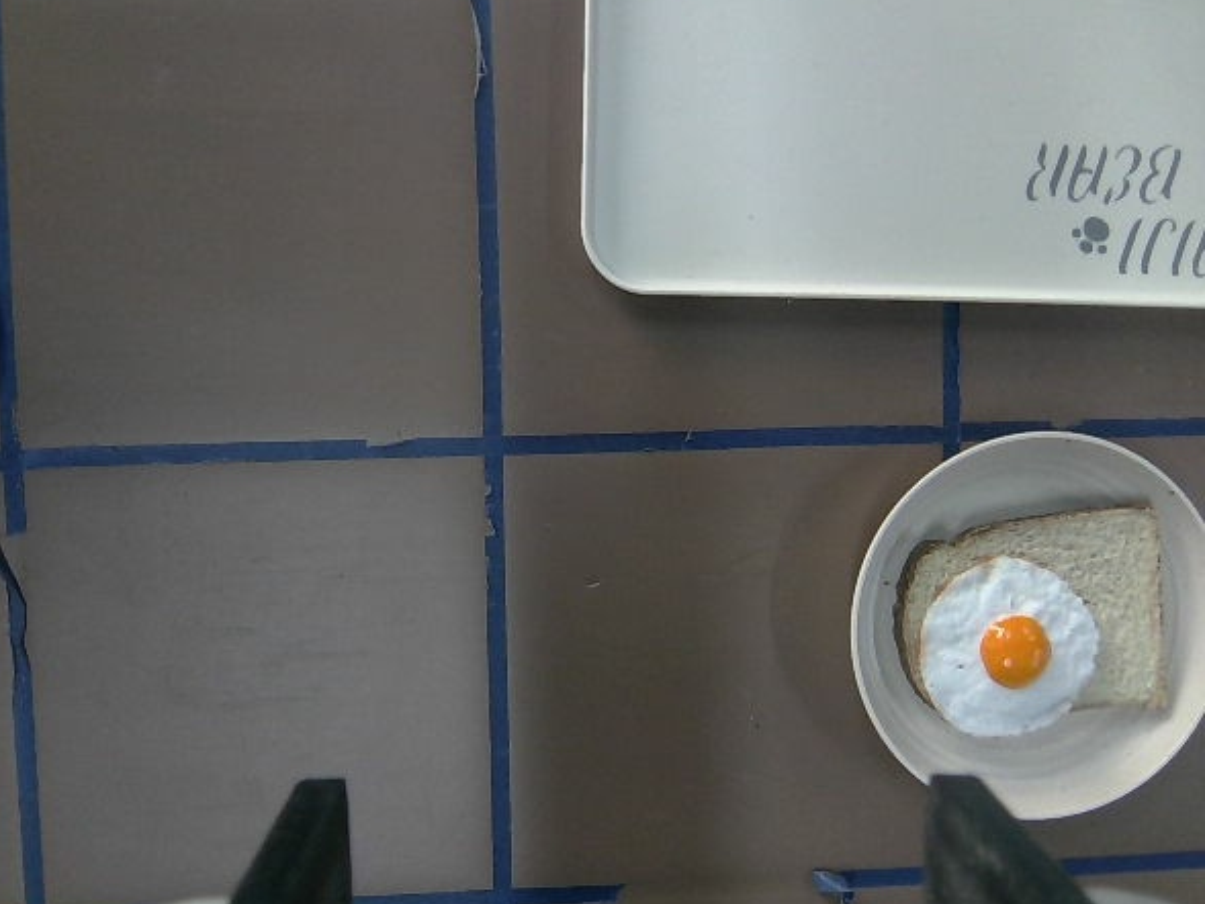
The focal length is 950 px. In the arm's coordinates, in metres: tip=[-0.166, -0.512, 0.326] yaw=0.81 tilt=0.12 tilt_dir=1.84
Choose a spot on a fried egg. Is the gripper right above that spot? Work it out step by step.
Fried egg: pixel (1011, 641)
Going straight down, the gripper lands at: (546, 568)
Error right in the image: about 0.228 m
Error up in the image: about -0.040 m
Image right, in the arm's axes = (cos(yaw), sin(yaw)) = (cos(0.81), sin(0.81)) = (0.689, 0.724)
Image up, in the arm's axes = (-sin(yaw), cos(yaw)) = (-0.724, 0.689)
Move = error right * image right + error up * image up = 0.228 * (0.689, 0.724) + (-0.040) * (-0.724, 0.689) = (0.186, 0.138) m
Target = tip + move = (-0.166, -0.512) + (0.186, 0.138) = (0.020, -0.374) m
Length of the move = sqrt(0.186^2 + 0.138^2) = 0.232 m
Lined up (within 0.02 m)? 0.232 >= 0.02, so no
